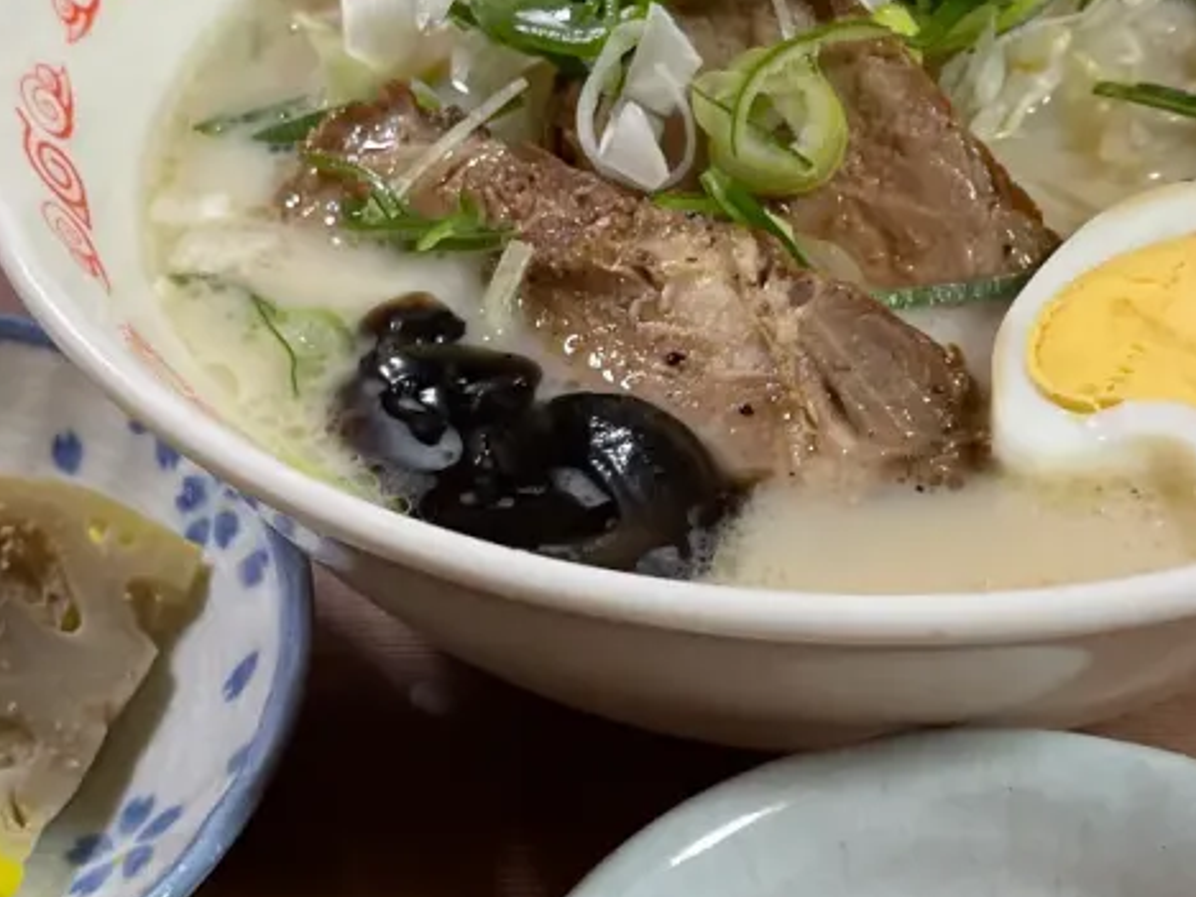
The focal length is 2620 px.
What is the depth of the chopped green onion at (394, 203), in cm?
36.0
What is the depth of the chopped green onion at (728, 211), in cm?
34.8
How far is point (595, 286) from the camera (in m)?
0.335
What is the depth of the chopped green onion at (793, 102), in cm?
35.0
